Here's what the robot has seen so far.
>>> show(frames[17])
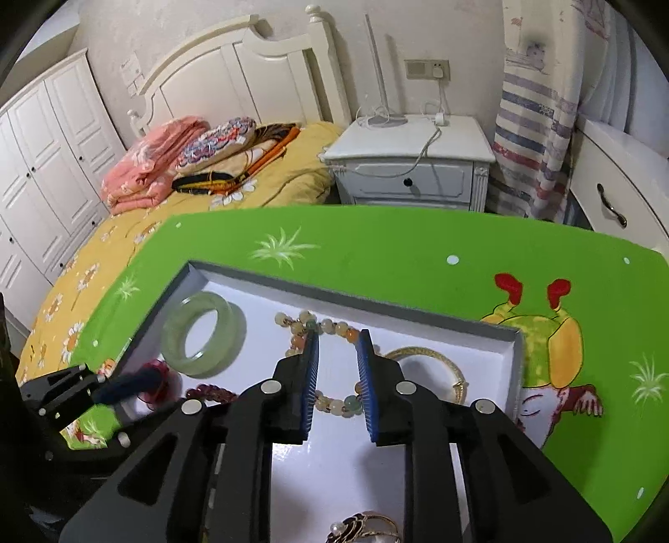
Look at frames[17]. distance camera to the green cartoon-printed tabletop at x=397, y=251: 22.0 centimeters
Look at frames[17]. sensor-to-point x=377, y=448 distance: 12.3 centimeters
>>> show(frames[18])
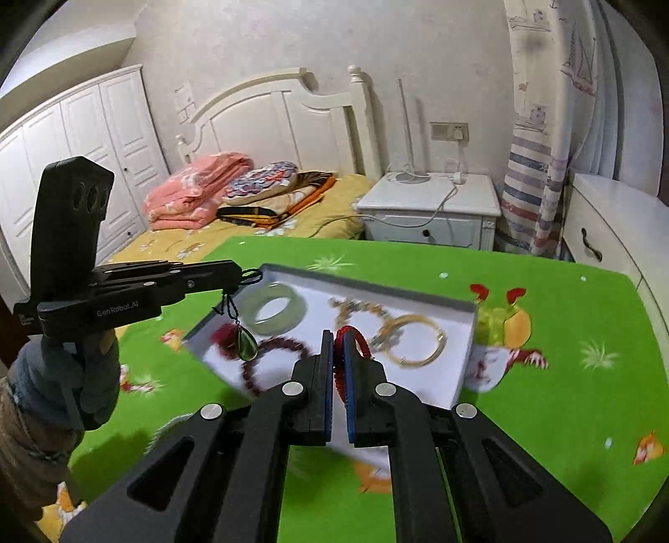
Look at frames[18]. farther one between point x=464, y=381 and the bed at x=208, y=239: the bed at x=208, y=239
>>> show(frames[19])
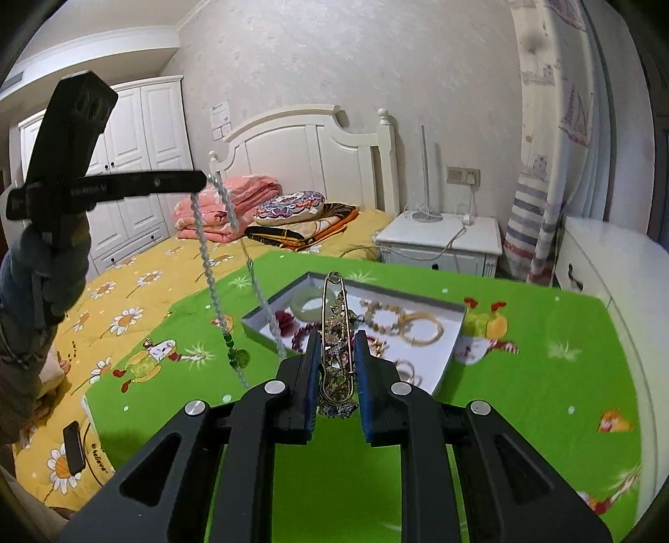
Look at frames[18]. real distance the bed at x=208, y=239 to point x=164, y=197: 62.1 centimeters
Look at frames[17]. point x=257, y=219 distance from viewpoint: 30.6 centimeters
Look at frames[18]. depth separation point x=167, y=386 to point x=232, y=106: 97.4 centimeters
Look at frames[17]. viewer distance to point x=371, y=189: 80.4 centimeters
